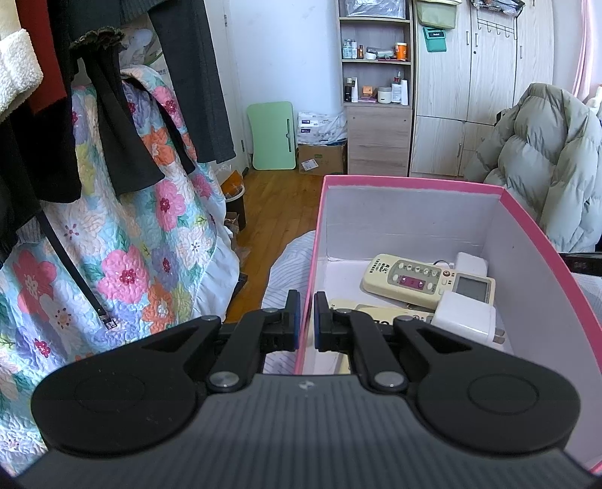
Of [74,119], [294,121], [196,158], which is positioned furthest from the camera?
[294,121]

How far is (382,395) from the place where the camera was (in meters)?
0.055

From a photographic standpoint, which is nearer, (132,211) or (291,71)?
(132,211)

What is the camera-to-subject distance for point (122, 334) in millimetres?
619

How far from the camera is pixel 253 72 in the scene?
1976 millimetres

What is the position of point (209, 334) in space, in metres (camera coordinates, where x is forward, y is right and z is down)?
(0.082, -0.030, 0.032)

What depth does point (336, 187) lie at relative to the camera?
28.4 centimetres

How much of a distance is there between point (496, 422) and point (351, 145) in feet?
6.583

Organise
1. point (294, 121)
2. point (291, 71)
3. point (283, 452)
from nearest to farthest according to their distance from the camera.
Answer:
1. point (283, 452)
2. point (291, 71)
3. point (294, 121)

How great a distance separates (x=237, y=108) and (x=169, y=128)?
1.449 meters

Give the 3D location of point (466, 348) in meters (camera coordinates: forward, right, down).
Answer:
(0.065, 0.045, 0.032)

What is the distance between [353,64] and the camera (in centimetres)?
170.5

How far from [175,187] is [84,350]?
0.605 meters

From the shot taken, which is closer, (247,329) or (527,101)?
(247,329)

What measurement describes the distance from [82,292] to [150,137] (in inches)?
20.26

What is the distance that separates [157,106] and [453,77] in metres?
1.721

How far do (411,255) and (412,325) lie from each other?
0.826 feet

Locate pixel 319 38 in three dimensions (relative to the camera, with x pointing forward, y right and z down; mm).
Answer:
(1721, 113, -1455)

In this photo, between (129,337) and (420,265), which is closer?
(420,265)

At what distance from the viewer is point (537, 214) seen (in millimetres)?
738

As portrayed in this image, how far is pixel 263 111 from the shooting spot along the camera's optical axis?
2.160 meters

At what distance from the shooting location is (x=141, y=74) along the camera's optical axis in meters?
0.642

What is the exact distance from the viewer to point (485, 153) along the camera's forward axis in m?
1.111
